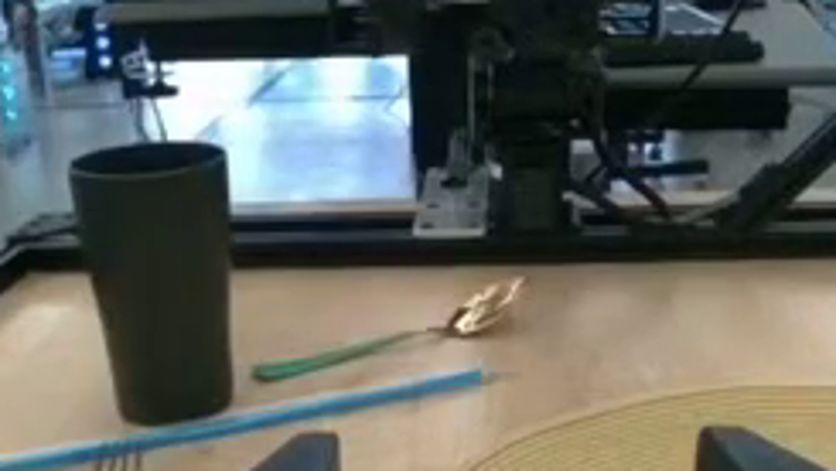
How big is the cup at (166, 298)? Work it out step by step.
Actual size: about 14.2 cm
Edge pixels: (143, 141), (185, 418)
Apparent size = sqrt((185 - 143)^2 + (418 - 141)^2) = 280 px
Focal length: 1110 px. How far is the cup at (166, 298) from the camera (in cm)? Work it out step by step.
Distance from the camera = focal length * actual size / apparent size = 1110 * 14.2 / 280 = 56.3 cm
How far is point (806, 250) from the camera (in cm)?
74.2
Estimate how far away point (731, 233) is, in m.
0.747
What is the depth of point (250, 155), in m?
3.444
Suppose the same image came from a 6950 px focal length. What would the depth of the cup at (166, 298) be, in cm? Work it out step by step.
Distance from the camera = focal length * actual size / apparent size = 6950 * 14.2 / 280 = 352.5 cm
